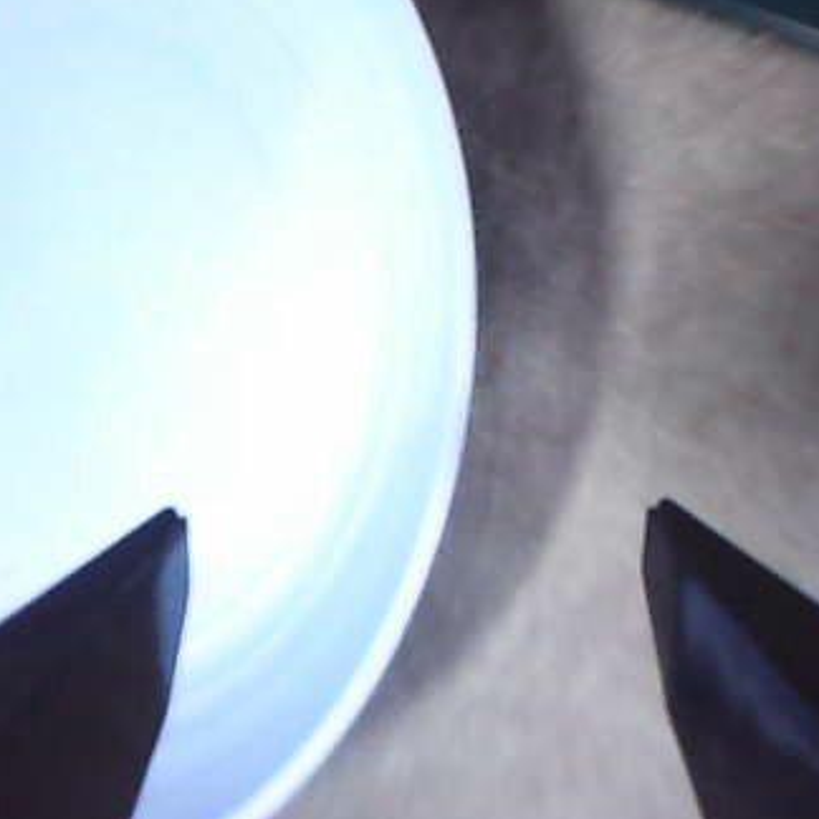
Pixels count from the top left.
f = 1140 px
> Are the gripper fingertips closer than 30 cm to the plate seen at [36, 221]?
Yes
